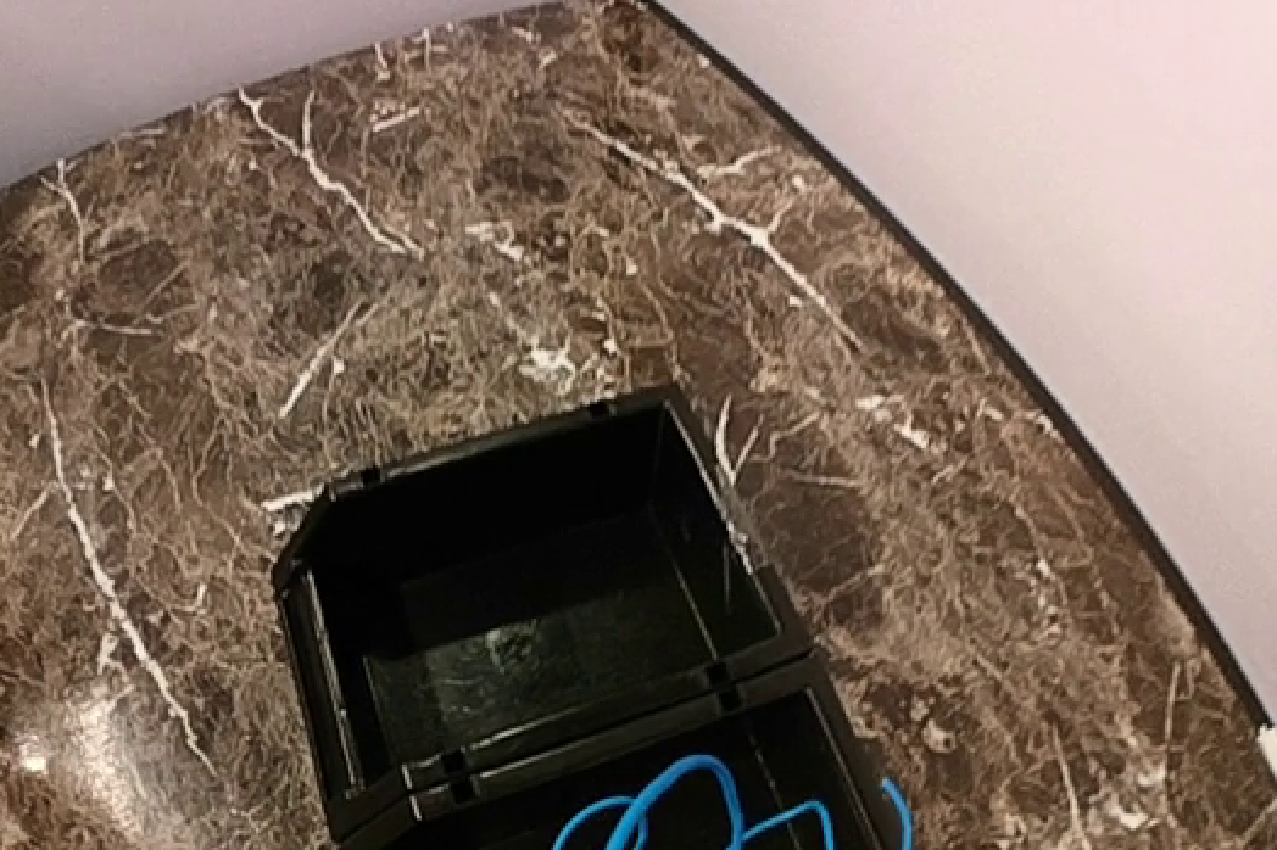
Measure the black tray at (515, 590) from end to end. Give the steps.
True size ≈ 17.5 cm
Endpoints: (297, 675), (721, 507)
Size in the image = sqrt((721 - 297)^2 + (675 - 507)^2) = 456 px
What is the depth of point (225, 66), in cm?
59.9
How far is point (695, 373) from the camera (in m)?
0.424
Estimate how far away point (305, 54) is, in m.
0.628
